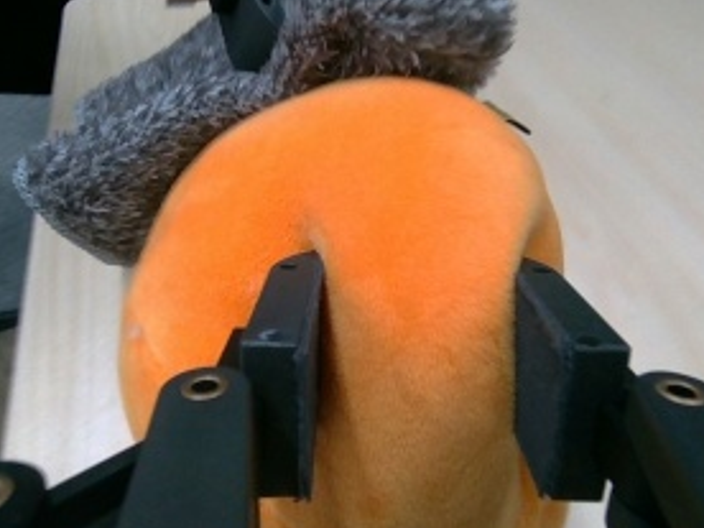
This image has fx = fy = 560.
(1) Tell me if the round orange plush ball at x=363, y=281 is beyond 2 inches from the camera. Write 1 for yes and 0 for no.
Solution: 1
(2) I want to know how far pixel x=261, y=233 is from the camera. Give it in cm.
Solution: 10.6 centimetres
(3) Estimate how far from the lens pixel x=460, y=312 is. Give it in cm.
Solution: 8.8 centimetres
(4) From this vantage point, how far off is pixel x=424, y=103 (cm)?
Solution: 11.0 centimetres
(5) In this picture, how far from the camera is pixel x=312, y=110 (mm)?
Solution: 127 millimetres
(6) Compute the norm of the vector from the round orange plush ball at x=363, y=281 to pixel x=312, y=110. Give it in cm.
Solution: 5.4 centimetres
